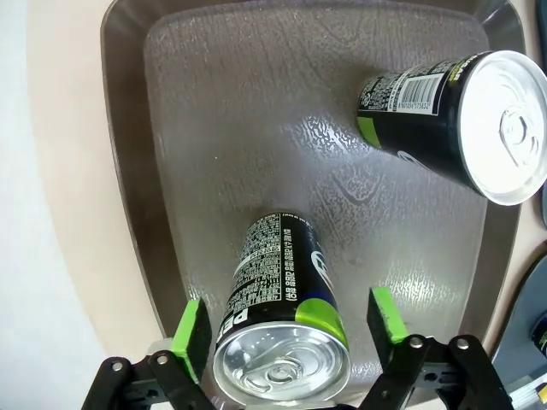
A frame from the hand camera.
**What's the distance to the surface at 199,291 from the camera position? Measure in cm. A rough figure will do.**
23 cm

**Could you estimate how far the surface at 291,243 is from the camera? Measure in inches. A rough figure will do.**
6 in

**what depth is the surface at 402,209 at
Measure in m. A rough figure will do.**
0.21 m

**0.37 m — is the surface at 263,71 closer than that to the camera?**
Yes

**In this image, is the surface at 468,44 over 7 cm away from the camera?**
Yes

